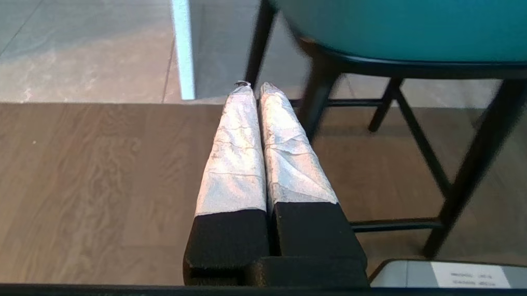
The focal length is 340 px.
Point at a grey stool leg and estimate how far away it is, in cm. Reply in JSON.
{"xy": [505, 108], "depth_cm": 46.5}
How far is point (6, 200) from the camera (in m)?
0.815
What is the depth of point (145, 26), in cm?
133.6
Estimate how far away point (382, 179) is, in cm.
88.6
